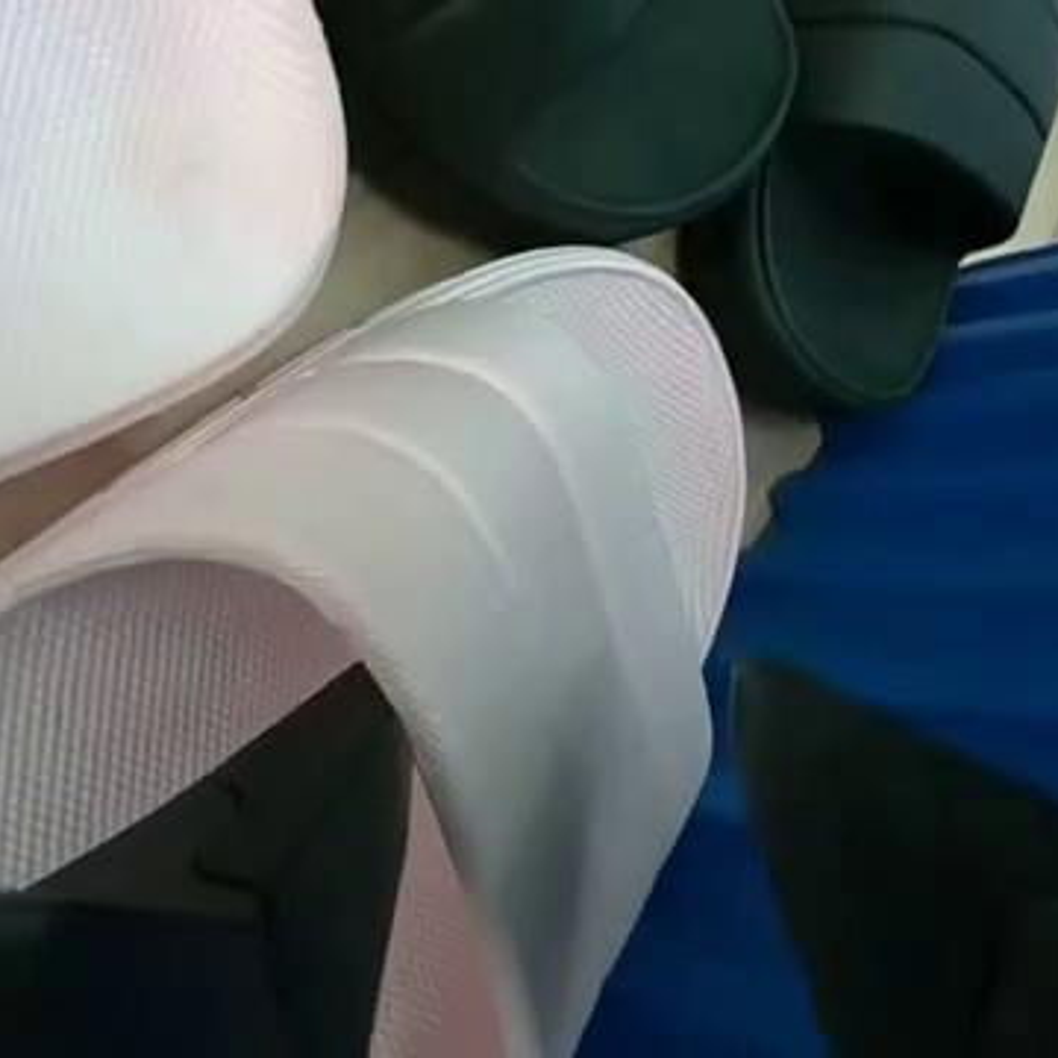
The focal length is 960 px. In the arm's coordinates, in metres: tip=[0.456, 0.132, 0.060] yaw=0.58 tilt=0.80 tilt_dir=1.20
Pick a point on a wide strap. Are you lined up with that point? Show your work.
Wide strap: at (542, 559)
Going straight down, the gripper lands at: (540, 680)
Offset right in the picture ≈ 0.003 m
Offset up in the picture ≈ 0.014 m
Picture right, in the arm's axes = (cos(yaw), sin(yaw)) = (cos(0.58), sin(0.58)) = (0.836, 0.548)
Picture up, in the arm's axes = (-sin(yaw), cos(yaw)) = (-0.548, 0.836)
Move = offset right × picture right + offset up × picture up = 0.003 × (0.836, 0.548) + 0.014 × (-0.548, 0.836) = (-0.005, 0.013) m
New position = tip + move = (0.456, 0.132) + (-0.005, 0.013) = (0.451, 0.145) m
Length of the move = √((-0.005)² + 0.013²) = 0.014 m
Lined up (within 0.02 m)? 0.014 < 0.02, so yes
